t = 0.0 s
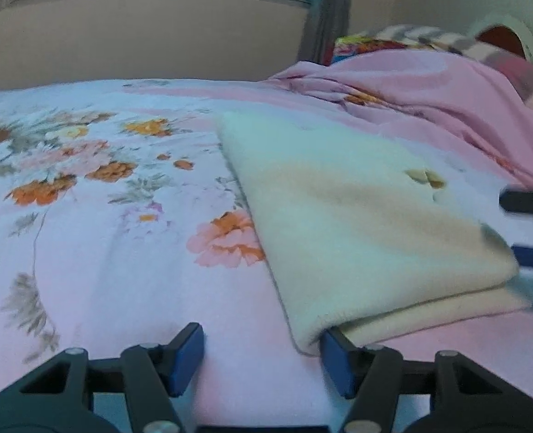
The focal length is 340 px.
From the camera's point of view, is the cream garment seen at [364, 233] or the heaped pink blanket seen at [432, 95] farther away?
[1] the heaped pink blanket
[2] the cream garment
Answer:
[1] the heaped pink blanket
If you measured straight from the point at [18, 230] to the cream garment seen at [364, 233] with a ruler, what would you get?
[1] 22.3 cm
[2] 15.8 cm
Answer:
[1] 22.3 cm
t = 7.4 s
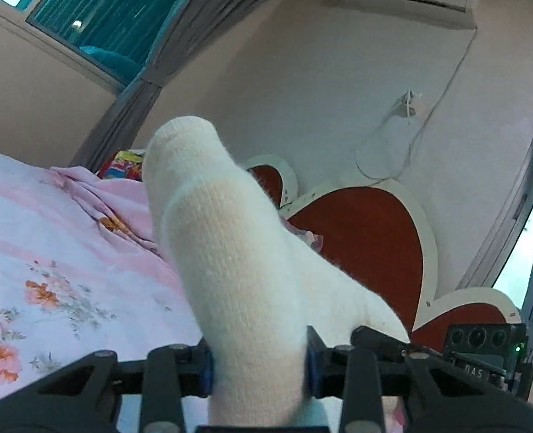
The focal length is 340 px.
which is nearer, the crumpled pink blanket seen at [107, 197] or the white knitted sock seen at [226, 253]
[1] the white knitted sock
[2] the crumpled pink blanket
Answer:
[1] the white knitted sock
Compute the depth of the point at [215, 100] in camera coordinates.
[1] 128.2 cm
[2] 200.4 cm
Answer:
[2] 200.4 cm
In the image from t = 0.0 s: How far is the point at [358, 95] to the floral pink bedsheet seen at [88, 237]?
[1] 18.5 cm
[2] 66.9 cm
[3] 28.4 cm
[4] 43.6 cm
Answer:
[2] 66.9 cm
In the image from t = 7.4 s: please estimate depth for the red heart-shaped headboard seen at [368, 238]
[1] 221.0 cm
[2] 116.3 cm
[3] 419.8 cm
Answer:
[2] 116.3 cm
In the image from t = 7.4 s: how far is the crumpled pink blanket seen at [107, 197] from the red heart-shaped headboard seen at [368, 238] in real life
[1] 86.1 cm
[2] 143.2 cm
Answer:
[1] 86.1 cm
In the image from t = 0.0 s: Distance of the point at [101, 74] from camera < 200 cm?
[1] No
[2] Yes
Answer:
[2] Yes
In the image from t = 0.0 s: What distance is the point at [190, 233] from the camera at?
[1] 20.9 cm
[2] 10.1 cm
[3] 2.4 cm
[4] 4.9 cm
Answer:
[1] 20.9 cm
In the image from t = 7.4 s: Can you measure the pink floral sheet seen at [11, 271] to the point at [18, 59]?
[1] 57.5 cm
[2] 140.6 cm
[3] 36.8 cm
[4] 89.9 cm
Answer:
[2] 140.6 cm
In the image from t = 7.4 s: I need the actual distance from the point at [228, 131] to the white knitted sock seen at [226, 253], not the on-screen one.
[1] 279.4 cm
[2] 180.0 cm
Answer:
[2] 180.0 cm
